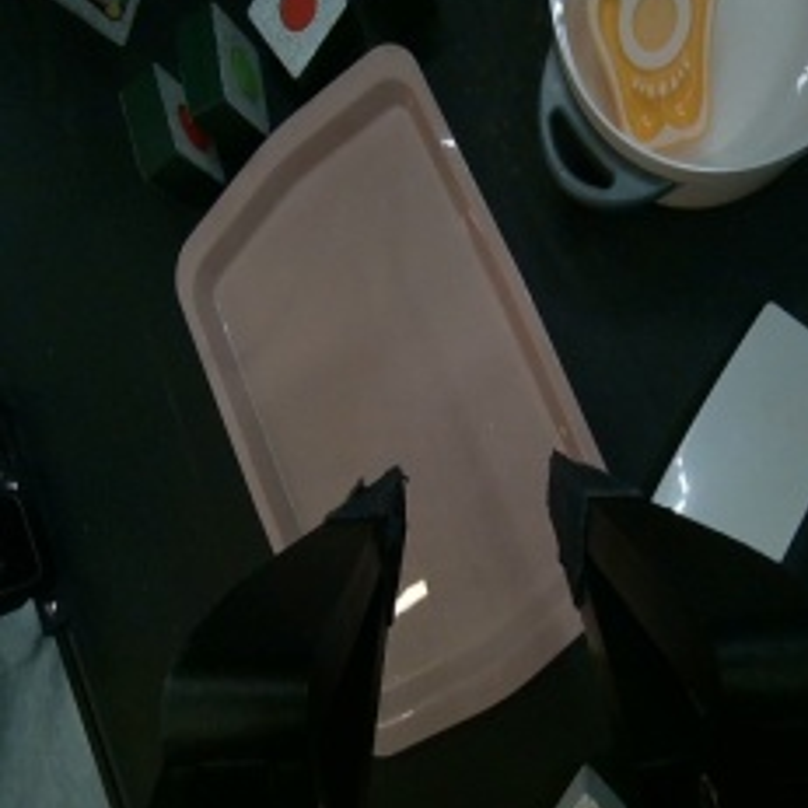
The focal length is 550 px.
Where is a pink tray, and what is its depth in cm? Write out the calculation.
Position in the image: (351, 299)
Edge pixels: (244, 465), (540, 330)
Size in the image = √((540 - 244)² + (465 - 330)²) = 325 px
True size ≈ 15.2 cm
Distance = focal length × true size / size in the image = 550 × 15.2 / 325 = 25.7 cm
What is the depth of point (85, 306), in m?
0.309
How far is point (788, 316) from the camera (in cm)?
22.1
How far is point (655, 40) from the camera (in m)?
0.215
